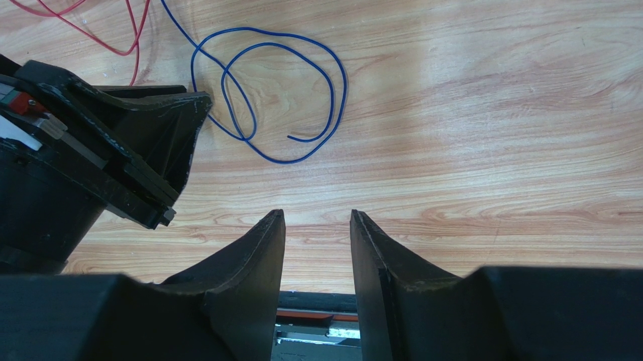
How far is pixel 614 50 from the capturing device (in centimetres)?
17.2

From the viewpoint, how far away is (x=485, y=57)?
0.19 m

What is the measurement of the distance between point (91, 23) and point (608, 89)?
352 millimetres

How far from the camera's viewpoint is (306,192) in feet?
0.83

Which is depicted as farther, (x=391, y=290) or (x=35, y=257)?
(x=35, y=257)

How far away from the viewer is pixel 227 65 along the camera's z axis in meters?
0.23

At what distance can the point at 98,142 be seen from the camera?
0.15 m

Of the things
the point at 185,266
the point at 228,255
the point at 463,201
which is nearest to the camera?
the point at 228,255

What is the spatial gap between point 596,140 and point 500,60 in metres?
0.07

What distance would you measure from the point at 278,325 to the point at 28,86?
10.75 inches

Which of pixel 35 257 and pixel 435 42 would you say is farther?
pixel 435 42

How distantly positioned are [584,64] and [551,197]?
8.1 centimetres

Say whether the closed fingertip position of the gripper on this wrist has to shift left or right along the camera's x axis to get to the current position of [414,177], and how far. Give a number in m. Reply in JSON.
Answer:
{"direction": "right", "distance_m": 0.069}

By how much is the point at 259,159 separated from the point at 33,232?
145 millimetres

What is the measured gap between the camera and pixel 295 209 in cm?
26.2

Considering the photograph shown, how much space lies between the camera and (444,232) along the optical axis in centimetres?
23.6

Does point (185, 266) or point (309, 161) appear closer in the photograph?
point (309, 161)

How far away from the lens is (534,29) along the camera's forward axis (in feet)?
0.58

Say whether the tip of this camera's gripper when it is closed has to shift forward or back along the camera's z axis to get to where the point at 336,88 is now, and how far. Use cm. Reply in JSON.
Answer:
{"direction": "forward", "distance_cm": 6.8}

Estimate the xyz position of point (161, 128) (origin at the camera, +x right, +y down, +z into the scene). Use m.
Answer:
(-0.094, -0.031, 0.195)

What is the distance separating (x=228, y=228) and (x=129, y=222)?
0.11 m

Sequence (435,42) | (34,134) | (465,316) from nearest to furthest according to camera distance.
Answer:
(465,316) → (34,134) → (435,42)

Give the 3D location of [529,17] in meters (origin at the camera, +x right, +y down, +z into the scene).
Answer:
(0.116, -0.089, 0.175)

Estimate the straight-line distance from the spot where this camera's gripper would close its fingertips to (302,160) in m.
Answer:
0.10

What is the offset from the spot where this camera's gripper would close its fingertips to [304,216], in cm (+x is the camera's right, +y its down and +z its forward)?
(-1.0, 1.3, 11.3)

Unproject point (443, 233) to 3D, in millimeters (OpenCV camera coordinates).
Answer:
(92, 40, 236)

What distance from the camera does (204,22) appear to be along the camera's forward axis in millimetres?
225
